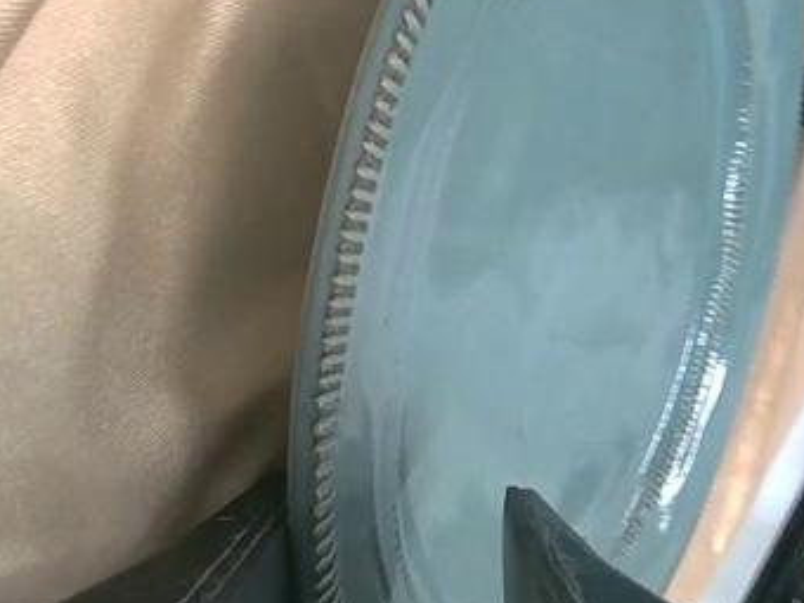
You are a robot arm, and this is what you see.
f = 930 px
Aligning the TCP with the plate @ x=552, y=221 requires a shift to the right.
The lateral correction needed for the cloth @ x=1, y=79 is to the left.
